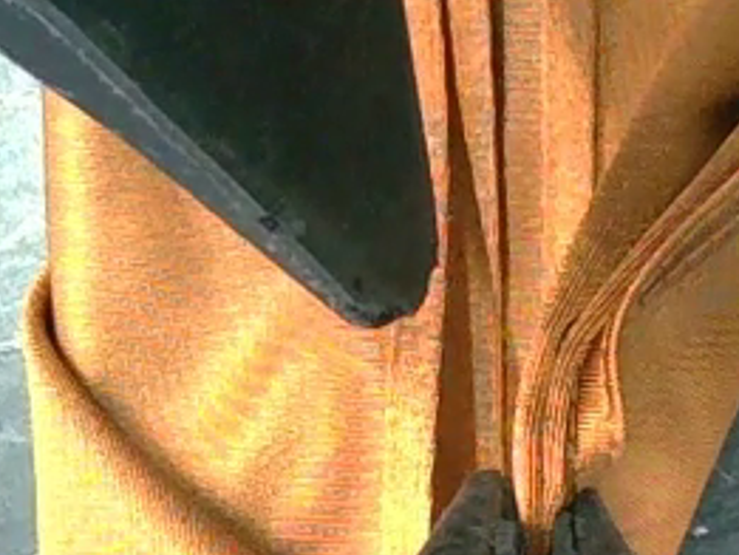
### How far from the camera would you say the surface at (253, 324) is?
19.2 centimeters

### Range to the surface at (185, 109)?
11.1 centimeters

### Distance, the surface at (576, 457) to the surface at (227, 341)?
7.1 centimeters

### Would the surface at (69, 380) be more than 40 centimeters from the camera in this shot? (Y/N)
N

